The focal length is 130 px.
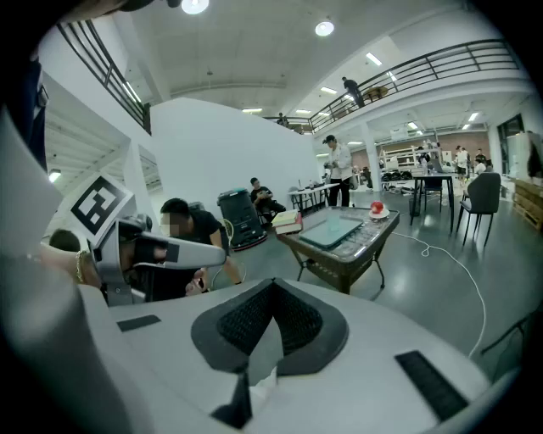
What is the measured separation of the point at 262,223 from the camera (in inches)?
111.73

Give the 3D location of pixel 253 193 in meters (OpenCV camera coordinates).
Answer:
(-0.431, -0.511, 2.827)

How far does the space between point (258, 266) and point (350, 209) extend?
1.31m

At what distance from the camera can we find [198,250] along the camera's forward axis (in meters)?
0.13

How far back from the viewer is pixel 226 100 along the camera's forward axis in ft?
12.66

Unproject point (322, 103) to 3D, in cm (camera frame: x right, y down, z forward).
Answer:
(209.1, -469.4, 412.0)

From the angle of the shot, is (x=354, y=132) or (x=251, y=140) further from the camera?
(x=354, y=132)

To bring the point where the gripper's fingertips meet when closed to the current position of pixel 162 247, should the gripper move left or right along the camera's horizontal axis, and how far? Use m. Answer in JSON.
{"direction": "left", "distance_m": 0.104}

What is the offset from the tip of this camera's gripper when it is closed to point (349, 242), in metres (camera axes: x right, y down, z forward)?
(0.358, 0.067, 0.419)

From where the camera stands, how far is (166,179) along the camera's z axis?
7.019ft

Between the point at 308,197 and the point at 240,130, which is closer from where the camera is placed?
the point at 240,130

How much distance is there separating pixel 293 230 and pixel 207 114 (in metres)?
3.23

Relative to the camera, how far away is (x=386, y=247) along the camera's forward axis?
1.24 meters

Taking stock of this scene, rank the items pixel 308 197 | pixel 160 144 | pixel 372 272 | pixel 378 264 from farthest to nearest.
1. pixel 308 197
2. pixel 160 144
3. pixel 372 272
4. pixel 378 264

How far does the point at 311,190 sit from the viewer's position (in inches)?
76.34

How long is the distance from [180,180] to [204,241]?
1986 millimetres

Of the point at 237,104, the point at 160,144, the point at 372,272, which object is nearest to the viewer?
the point at 372,272

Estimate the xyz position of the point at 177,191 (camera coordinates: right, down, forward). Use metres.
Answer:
(-1.931, -0.518, 2.250)

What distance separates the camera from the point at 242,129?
2.66m

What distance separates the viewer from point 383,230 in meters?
0.50

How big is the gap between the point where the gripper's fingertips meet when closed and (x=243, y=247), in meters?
2.22

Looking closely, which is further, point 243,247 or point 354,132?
point 354,132

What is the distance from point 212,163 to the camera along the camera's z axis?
2.48 metres

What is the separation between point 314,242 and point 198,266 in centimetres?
56.6

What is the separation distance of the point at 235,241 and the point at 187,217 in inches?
52.32

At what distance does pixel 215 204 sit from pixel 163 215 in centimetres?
183.6

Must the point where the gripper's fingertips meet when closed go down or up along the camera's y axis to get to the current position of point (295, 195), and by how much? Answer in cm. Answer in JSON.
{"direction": "up", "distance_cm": 58.5}
